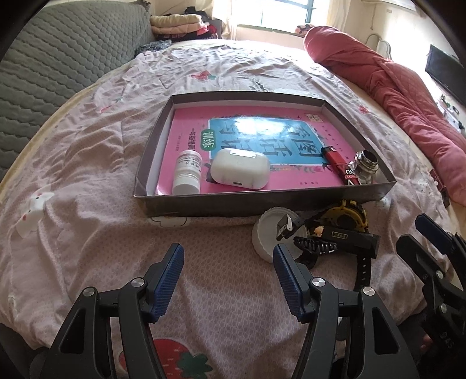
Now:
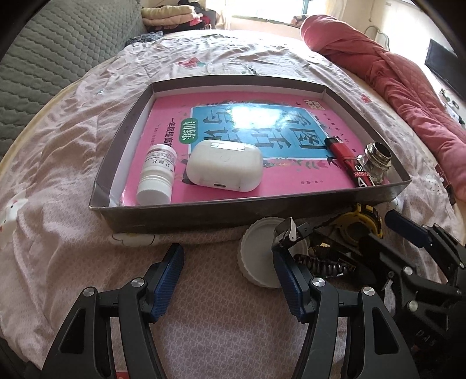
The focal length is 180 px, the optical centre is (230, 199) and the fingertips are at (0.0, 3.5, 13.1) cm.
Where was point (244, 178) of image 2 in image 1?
[256, 178]
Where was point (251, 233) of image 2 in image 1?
[262, 218]
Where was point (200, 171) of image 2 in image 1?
[222, 172]
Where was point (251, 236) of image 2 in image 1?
[262, 220]
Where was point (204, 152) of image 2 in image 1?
[224, 158]
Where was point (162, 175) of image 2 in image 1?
[193, 173]
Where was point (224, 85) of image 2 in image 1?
[236, 100]
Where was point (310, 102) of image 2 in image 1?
[311, 115]
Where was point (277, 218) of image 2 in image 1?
[283, 208]
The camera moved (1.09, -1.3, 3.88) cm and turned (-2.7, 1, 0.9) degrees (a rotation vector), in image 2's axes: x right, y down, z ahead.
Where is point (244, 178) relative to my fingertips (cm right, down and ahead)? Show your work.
Match in image 1: (256, 178)
Lens distortion: small
Without the rotation = (256, 178) rotated by (2.7, -1, -0.9) degrees = (253, 169)
Shift in x = 253 - 244 = 9 px, too small to triangulate
Depth by eye ≈ 12.9 cm
Right of the camera = (x - centre x) × depth / focal length = (244 - 230) × 12.9 / 180 = 1.0 cm
Down from the camera = (y - centre y) × depth / focal length = (178 - 199) × 12.9 / 180 = -1.5 cm
From the fingertips = (right, down, depth) - fingertips = (1.0, -1.5, 12.9) - (0.0, 3.5, 13.1) = (1.0, -5.0, -0.2) cm
Is that point where the fingertips would close? no
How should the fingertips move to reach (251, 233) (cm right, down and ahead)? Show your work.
Match in image 1: (262, 218)
Lens distortion: small
Without the rotation = (262, 218) rotated by (2.7, -1, -0.9) degrees = (259, 209)
Shift in y = 209 - 233 = -24 px
Pixels from centre = 209 - 199 = 10 px
Depth = (focal length × move down - pixels from centre × move ahead) / shift = (180 × (-1.3) - 10 × 3.88) / (-24) = (-234 - 38.8) / (-24) = -272.8 / (-24) = 11.4 cm
Right of the camera = (x - centre x) × depth / focal length = (251 - 230) × 11.4 / 180 = 1.3 cm
Down from the camera = (y - centre y) × depth / focal length = (233 - 199) × 11.4 / 180 = 2.2 cm
From the fingertips = (right, down, depth) - fingertips = (1.3, 2.2, 11.4) - (0.0, 3.5, 13.1) = (1.3, -1.3, -1.7) cm
Is that point where the fingertips would close? maybe
